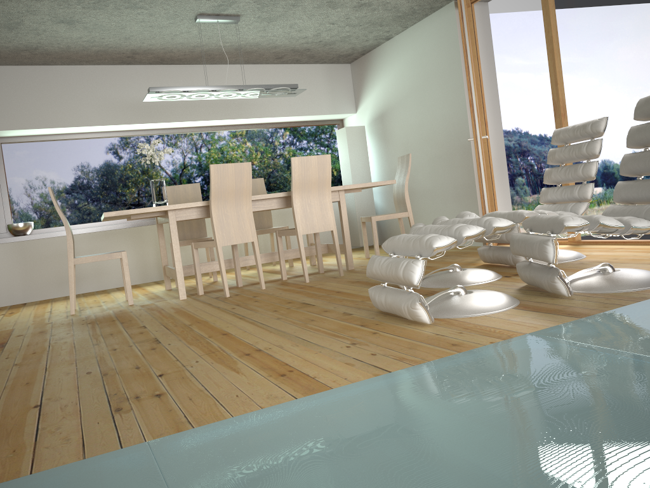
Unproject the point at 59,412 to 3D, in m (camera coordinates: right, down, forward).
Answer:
(-0.91, 0.64, 1.94)

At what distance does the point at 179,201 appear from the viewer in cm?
590

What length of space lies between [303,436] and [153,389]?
84cm

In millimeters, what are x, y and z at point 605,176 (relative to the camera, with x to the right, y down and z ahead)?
(2227, -398, 4472)

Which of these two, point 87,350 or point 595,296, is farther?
point 87,350

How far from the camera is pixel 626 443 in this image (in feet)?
3.95

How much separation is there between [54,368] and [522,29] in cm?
2002

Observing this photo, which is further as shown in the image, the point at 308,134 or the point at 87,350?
the point at 308,134

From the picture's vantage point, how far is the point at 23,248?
19.1ft

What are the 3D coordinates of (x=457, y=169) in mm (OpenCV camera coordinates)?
(1374, -593, 5842)

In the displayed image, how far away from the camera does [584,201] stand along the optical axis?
157 inches

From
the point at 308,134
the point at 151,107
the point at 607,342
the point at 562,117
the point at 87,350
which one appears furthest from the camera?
the point at 308,134

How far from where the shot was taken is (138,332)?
3.28 m

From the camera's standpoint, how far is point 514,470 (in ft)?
3.77

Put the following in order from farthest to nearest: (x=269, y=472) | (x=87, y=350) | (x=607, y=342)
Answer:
(x=87, y=350) → (x=607, y=342) → (x=269, y=472)

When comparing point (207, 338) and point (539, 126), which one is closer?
point (207, 338)

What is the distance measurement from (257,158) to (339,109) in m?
1.26

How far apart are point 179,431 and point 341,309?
1.65 meters

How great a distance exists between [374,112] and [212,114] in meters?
2.01

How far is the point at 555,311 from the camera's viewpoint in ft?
8.14

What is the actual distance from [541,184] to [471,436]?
1969cm

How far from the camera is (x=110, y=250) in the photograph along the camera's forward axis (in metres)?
6.19

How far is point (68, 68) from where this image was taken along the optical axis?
19.8ft
